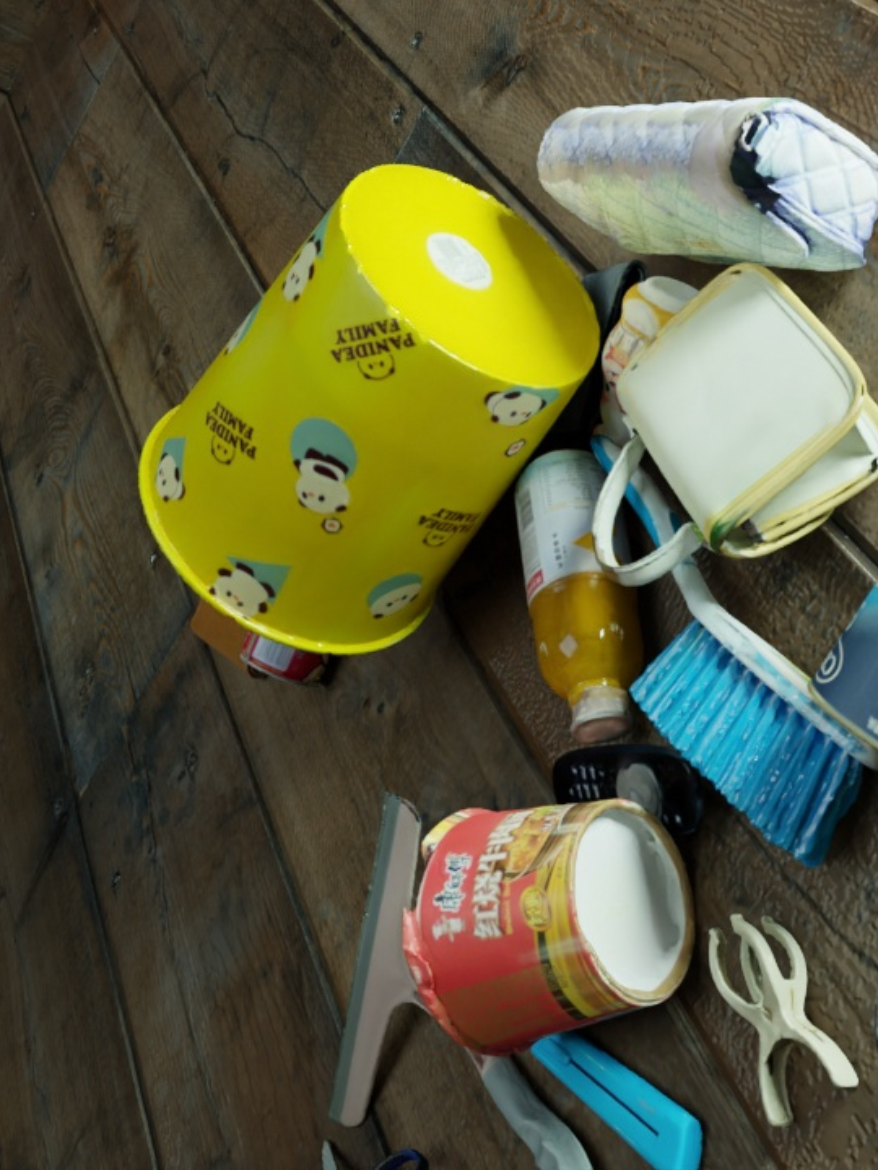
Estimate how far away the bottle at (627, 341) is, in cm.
93.6
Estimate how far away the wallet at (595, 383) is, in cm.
100.9
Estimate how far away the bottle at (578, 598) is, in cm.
91.8
